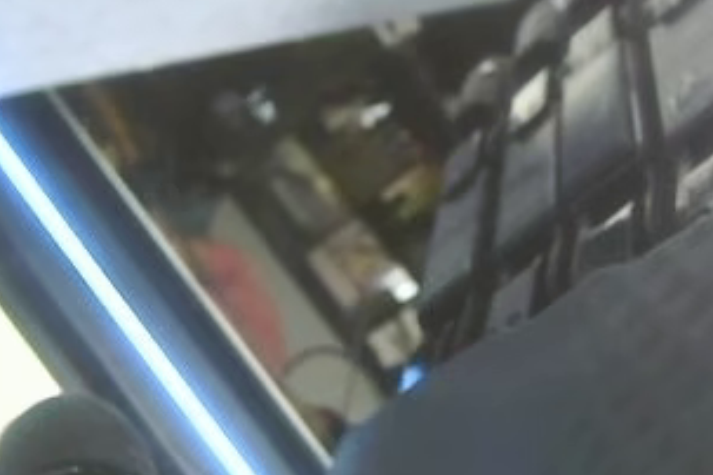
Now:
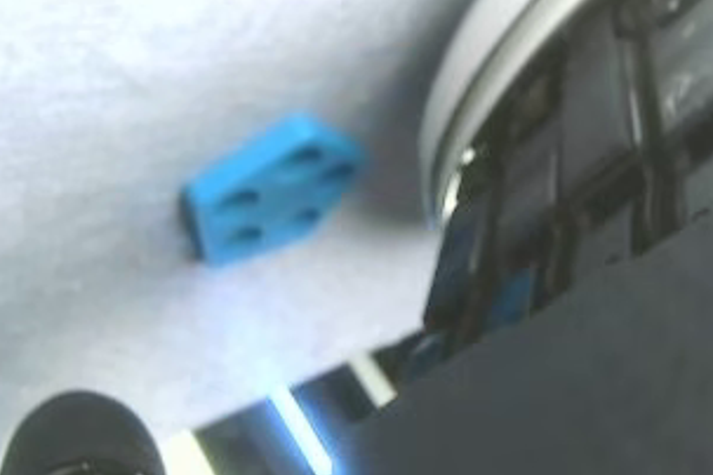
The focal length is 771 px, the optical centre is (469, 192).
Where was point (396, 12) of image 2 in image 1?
out of view
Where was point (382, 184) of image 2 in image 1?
out of view
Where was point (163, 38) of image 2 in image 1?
out of view
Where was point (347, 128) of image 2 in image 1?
out of view
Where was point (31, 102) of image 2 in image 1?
out of view
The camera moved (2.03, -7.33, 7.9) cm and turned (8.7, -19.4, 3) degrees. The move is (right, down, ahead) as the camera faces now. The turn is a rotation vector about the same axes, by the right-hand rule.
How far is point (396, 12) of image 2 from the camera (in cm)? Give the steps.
Match in image 1: out of view, so can't triangulate
Depth ≈ 18.9 cm
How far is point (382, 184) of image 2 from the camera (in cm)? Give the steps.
Match in image 1: out of view, so can't triangulate
Depth ≈ 25.1 cm
